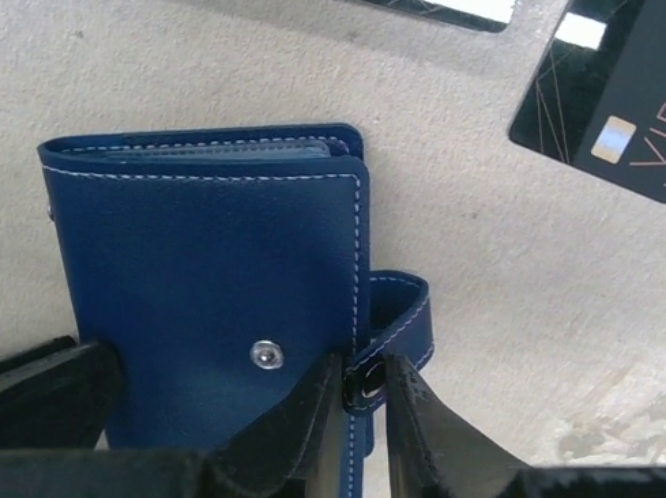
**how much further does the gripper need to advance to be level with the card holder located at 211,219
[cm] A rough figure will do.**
2 cm

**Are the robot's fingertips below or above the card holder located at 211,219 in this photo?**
below

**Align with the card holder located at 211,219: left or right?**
left

